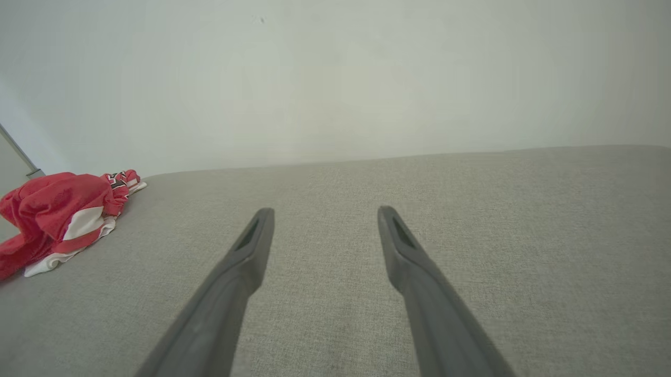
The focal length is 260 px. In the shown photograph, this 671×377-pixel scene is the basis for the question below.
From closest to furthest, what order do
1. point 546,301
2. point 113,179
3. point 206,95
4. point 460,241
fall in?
point 546,301, point 460,241, point 113,179, point 206,95

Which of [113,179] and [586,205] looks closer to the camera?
[586,205]

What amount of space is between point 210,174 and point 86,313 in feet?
1.006

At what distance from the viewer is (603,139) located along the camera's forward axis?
0.469m

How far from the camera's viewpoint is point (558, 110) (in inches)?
18.43

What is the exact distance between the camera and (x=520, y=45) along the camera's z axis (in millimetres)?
439

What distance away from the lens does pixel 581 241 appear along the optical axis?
0.215 metres

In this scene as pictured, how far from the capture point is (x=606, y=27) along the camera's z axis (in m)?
0.395

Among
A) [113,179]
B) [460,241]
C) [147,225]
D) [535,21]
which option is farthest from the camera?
[113,179]

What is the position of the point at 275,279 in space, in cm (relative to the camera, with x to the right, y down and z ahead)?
(-5.9, 8.9, 24.3)

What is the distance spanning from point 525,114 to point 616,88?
14.2 cm

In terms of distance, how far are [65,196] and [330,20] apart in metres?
0.516

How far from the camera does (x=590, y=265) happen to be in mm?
194

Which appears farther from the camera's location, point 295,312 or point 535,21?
point 535,21

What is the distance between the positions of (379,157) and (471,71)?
23.7 cm

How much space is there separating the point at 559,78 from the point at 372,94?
326mm

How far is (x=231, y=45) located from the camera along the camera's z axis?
1.848 ft

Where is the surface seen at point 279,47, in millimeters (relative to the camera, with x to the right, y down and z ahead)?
(-112, -285, 540)

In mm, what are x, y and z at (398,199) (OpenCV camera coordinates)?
(77, 14, 313)

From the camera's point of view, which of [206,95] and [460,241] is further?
[206,95]

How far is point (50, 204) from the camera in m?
0.340

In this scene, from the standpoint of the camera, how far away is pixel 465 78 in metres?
0.484

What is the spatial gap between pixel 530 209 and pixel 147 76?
834mm
